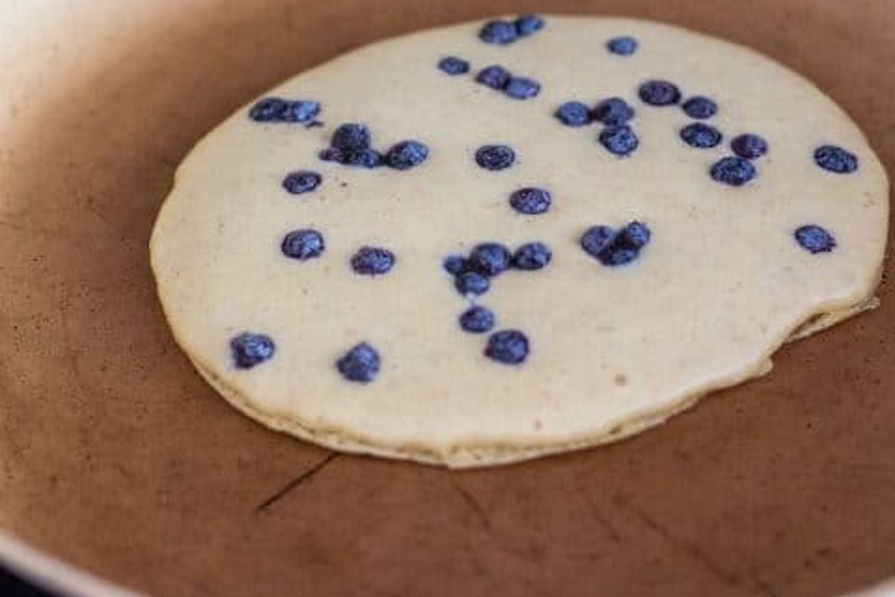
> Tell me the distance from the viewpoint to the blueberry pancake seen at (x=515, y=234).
393 millimeters
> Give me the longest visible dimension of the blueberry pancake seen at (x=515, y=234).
152 millimeters
